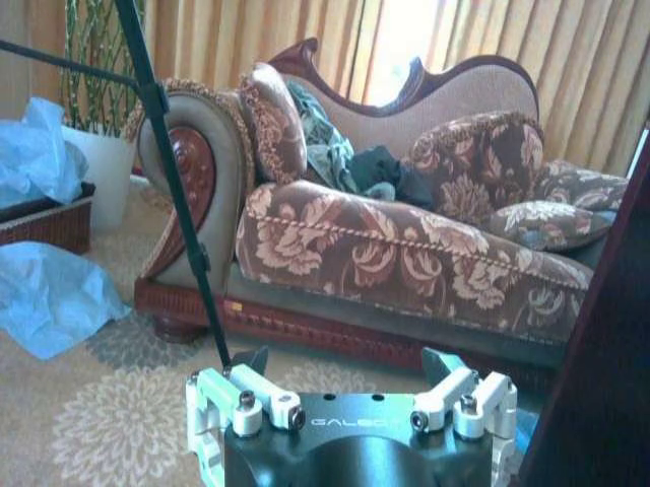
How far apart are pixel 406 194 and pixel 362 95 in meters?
1.087

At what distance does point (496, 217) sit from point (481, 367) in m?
0.575

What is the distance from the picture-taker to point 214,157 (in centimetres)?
96.4

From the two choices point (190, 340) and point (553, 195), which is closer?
point (190, 340)

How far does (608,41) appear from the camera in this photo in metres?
2.581

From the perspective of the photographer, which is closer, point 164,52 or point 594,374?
point 594,374

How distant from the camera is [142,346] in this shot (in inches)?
41.20

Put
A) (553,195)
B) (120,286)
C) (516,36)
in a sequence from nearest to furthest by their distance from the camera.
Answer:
(120,286), (553,195), (516,36)

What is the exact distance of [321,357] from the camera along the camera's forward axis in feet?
4.006

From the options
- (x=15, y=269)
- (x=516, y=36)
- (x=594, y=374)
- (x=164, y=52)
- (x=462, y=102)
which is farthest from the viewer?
(x=516, y=36)

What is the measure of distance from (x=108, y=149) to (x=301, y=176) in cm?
98.2

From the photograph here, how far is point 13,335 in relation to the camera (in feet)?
3.099

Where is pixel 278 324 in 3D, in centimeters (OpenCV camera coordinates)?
(-16.6, 19.1, 108.4)

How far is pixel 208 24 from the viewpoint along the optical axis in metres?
2.186

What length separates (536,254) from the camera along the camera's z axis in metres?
1.161

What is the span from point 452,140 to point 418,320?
0.840 metres

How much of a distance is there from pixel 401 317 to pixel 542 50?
7.820ft

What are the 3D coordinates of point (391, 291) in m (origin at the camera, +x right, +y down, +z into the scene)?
(0.190, 0.104, 1.014)

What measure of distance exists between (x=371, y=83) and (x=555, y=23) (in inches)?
58.27

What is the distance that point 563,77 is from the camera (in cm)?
261.1

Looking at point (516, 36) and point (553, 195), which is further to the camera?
point (516, 36)

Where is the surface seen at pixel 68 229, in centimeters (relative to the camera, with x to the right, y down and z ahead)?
(-100.0, -4.8, 125.7)

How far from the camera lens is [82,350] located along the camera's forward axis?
969mm
